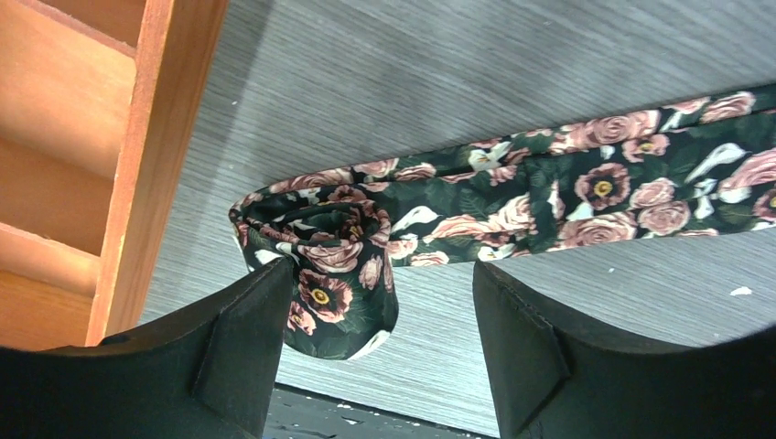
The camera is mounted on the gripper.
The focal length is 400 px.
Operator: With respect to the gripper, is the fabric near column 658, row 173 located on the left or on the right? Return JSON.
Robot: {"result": "right"}
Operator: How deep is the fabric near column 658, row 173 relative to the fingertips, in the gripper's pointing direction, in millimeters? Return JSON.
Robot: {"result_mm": 44}
